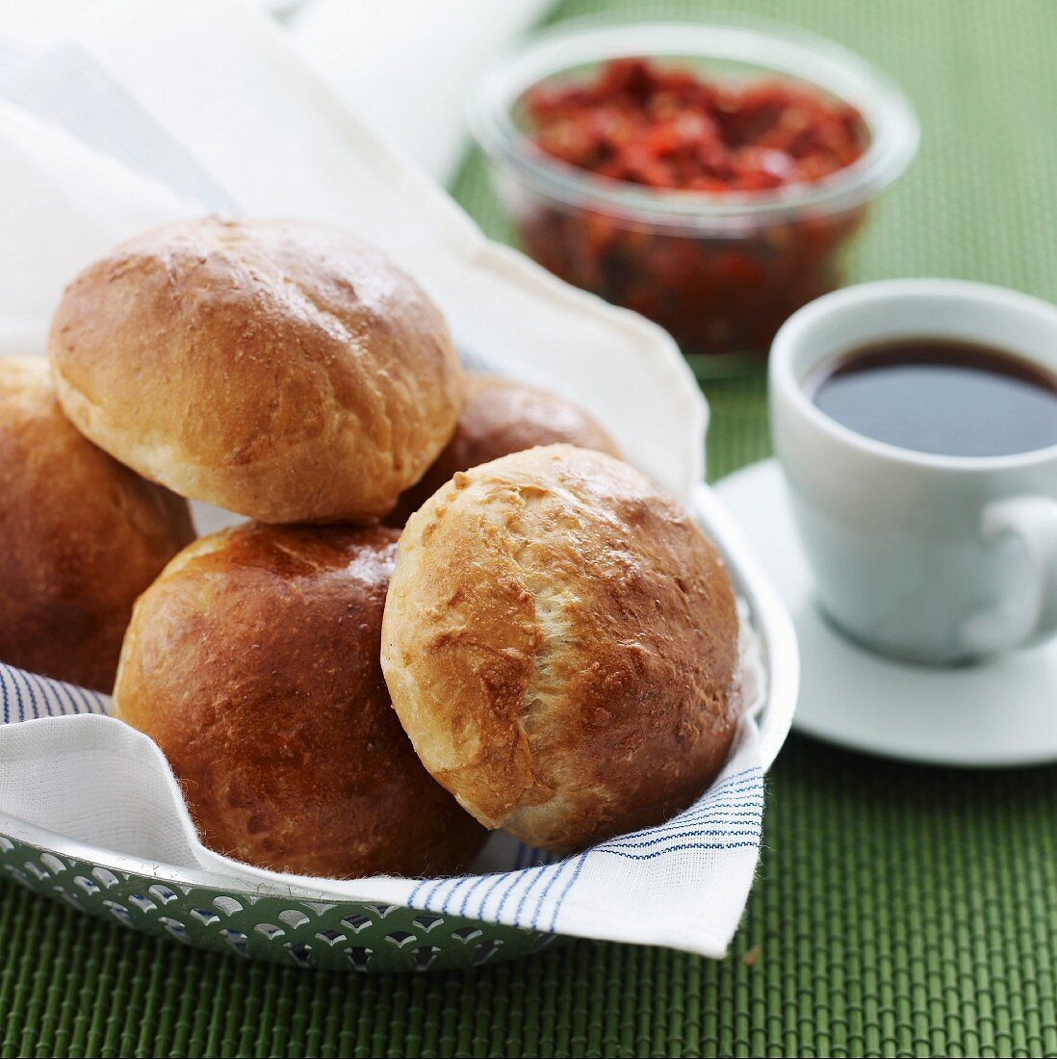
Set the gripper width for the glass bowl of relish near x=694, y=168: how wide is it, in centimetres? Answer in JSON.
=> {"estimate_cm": 10.6}
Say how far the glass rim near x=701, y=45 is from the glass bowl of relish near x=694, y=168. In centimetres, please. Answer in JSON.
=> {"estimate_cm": 7.5}
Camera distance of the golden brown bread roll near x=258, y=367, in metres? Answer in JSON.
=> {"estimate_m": 0.344}
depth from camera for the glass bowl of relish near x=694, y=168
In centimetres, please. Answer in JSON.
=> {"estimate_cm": 49.4}
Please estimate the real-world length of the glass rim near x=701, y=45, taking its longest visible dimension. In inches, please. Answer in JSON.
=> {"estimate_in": 4.7}
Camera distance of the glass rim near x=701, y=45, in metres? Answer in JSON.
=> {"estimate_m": 0.553}
